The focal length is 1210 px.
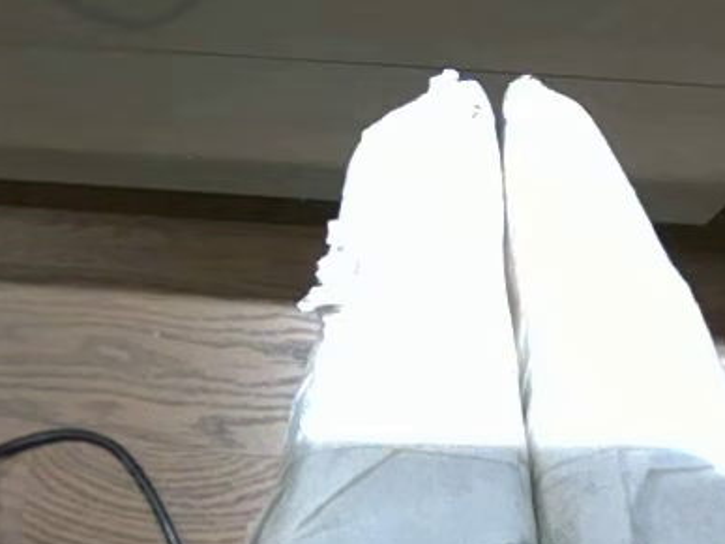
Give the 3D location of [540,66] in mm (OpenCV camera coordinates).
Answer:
(78, -90, 522)

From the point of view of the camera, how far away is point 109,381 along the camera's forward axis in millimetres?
861

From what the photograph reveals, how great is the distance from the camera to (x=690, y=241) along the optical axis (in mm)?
862

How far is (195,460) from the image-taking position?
0.85 metres

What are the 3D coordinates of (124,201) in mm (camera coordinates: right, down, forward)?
(-173, -53, 888)

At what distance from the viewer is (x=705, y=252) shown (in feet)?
2.82

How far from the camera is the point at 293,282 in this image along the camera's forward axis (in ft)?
2.87

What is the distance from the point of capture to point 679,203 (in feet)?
2.39

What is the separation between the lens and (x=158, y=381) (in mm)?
860

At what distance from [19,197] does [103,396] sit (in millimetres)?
160

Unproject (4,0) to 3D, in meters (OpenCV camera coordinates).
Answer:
(-0.149, -0.113, 0.501)

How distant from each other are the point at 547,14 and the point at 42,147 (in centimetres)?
35.8

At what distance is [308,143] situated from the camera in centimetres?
66.8

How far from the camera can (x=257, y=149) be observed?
682 millimetres
